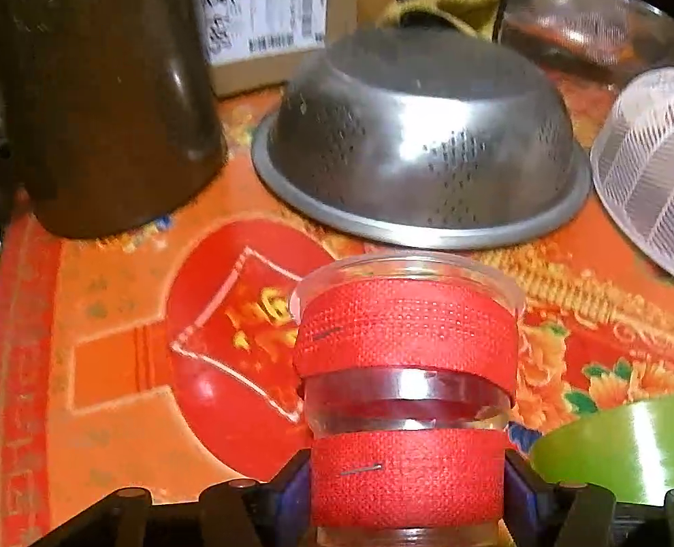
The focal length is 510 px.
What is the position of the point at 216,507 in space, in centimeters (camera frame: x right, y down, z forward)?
(-2.4, 4.4, 8.9)

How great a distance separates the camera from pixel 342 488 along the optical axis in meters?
0.11

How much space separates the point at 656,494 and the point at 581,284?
0.17 meters

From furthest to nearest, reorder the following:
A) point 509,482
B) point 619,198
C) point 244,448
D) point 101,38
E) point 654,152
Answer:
point 619,198 > point 654,152 > point 101,38 > point 244,448 > point 509,482

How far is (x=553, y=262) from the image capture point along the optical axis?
281 mm

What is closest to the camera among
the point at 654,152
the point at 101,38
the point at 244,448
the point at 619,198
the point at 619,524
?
the point at 619,524

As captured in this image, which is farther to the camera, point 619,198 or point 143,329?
point 619,198

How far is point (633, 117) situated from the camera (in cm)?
28.8

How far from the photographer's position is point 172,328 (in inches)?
9.98

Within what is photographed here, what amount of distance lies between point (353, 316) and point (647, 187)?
0.831 ft

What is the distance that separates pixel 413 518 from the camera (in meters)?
0.10

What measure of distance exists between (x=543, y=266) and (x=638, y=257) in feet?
0.24

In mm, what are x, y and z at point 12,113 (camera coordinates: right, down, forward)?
(-202, -104, 256)

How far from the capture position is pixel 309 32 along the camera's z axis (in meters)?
0.42

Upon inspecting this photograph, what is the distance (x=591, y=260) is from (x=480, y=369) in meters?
0.21

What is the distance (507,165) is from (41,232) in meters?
0.32

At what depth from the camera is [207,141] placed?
0.33 m

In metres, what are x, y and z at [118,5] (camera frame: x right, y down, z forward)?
(-0.125, -0.152, 0.235)

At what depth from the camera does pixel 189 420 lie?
217 millimetres

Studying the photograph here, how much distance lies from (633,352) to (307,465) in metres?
0.20

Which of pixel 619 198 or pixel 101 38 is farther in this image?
pixel 619 198

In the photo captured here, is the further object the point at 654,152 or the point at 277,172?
the point at 277,172

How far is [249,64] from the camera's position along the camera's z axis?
41.7 cm
